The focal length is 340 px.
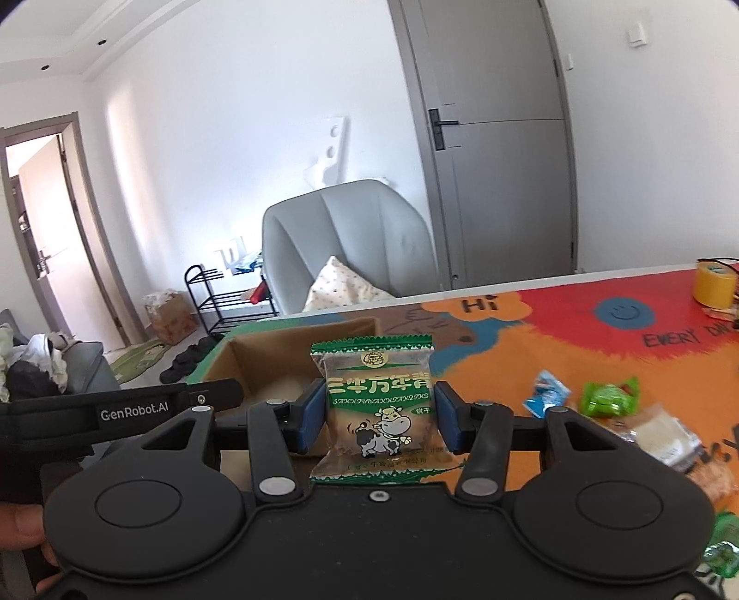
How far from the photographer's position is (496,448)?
0.071 m

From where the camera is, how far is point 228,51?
1525mm

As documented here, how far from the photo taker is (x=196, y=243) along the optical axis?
2146mm

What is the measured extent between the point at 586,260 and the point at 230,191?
2.177 m

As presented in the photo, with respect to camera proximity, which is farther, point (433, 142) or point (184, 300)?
point (184, 300)

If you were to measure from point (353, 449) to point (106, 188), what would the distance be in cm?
295.4

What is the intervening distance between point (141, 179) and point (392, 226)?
2.159 m

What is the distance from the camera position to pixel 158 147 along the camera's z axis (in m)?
1.843

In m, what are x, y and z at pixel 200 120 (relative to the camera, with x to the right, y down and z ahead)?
(-1.135, -1.166, 1.744)

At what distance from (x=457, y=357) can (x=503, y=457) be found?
1.128ft

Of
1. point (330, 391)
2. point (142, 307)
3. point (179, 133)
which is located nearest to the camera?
point (330, 391)

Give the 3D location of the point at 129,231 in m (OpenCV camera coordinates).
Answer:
(-1.998, -0.582, 2.180)

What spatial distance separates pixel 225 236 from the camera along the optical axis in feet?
6.864

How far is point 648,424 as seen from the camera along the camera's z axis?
211 millimetres

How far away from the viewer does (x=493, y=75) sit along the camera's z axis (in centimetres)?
147.5

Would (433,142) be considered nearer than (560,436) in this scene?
No

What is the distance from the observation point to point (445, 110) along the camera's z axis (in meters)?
1.606

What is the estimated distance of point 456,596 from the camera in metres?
0.033

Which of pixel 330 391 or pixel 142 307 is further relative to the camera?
pixel 142 307

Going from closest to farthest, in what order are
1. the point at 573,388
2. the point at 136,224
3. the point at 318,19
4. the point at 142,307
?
the point at 573,388, the point at 318,19, the point at 136,224, the point at 142,307

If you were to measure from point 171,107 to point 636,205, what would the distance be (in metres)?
2.661

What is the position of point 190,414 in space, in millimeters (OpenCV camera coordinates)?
(-52, 30, 81)

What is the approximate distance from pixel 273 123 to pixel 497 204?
1364mm
